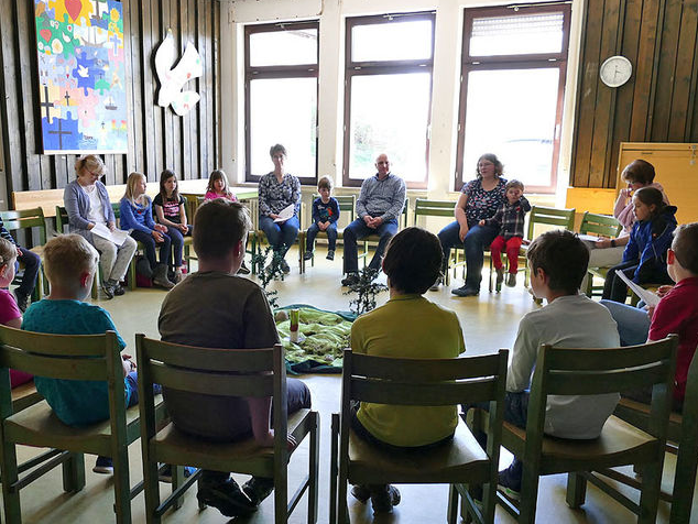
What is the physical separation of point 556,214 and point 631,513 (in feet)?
13.4

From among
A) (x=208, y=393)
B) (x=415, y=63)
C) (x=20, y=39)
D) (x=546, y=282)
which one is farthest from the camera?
(x=415, y=63)

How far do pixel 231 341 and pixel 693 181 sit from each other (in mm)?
6007

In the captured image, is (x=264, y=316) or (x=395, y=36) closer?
(x=264, y=316)

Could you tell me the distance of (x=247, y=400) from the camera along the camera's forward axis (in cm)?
208

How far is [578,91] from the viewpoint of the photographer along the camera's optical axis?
7.56 metres

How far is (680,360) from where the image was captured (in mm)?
2487

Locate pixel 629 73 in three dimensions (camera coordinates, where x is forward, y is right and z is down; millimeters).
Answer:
(7329, 2796, -1882)

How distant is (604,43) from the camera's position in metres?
7.41

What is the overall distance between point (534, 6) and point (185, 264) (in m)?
4.66

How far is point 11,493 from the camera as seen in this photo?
215cm

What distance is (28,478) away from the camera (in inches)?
87.2

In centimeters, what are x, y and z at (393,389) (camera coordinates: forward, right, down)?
(188, 12, 35)

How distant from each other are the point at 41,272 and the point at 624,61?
594cm

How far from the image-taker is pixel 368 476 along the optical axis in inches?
77.6

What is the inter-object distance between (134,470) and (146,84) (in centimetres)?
621

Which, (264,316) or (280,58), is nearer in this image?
(264,316)

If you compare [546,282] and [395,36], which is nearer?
[546,282]

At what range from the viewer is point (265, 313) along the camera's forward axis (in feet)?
6.84

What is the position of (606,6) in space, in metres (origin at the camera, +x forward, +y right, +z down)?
(7.37, 2.57, -2.56)

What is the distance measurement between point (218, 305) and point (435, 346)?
67 cm

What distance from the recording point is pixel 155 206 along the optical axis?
6688mm

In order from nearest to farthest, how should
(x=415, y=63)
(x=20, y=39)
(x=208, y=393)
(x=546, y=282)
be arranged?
(x=208, y=393)
(x=546, y=282)
(x=20, y=39)
(x=415, y=63)
